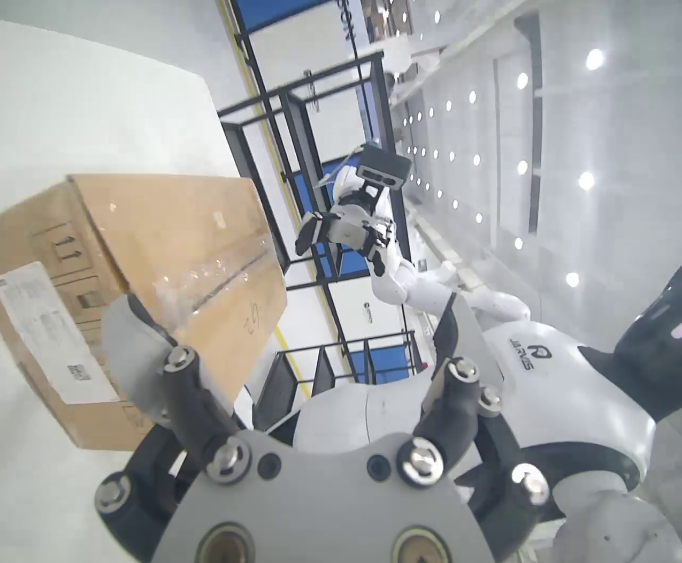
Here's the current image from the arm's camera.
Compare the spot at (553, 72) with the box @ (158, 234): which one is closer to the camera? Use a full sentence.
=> When the spot at (553, 72) and the box @ (158, 234) are compared by distance to the camera, the closer is the box @ (158, 234).
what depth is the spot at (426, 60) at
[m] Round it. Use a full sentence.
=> The depth of the spot at (426, 60) is 4.46 metres.
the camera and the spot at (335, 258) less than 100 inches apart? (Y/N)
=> Y.
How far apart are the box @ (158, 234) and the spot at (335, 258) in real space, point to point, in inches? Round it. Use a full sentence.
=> The estimated distance from the spot at (335, 258) to the box @ (158, 234) is 41 inches.
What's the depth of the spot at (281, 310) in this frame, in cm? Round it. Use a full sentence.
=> From the lens, the spot at (281, 310) is about 45 centimetres away.
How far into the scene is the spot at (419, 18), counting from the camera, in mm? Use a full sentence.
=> In this image, the depth of the spot at (419, 18) is roughly 4010 millimetres.
